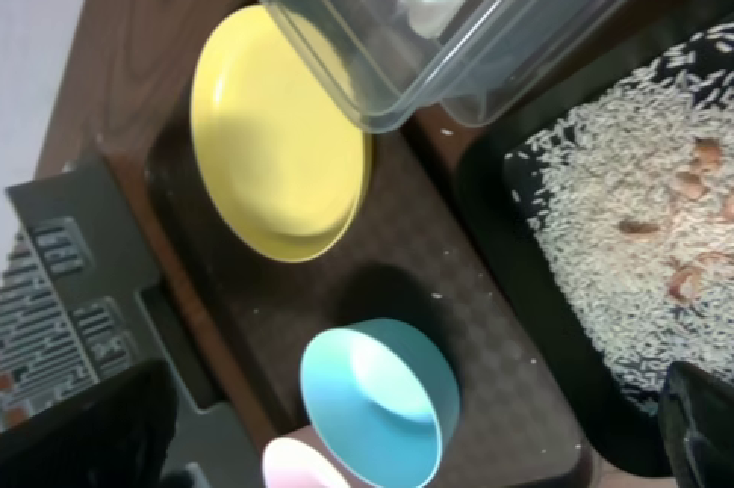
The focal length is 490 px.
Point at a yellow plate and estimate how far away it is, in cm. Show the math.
Pixel: (279, 133)
Endpoints: (199, 60), (342, 233)
Span in pixels = √((342 − 199)² + (233 − 60)²) = 224 px
Physical span ≈ 17.8 cm
Distance = focal length × physical span ÷ span in pixels = 490 × 17.8 ÷ 224 = 38.9 cm
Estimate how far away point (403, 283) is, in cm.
34.3
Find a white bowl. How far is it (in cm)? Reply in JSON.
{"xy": [303, 473], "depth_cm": 44.4}
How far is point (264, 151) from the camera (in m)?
0.390
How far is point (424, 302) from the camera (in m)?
0.336
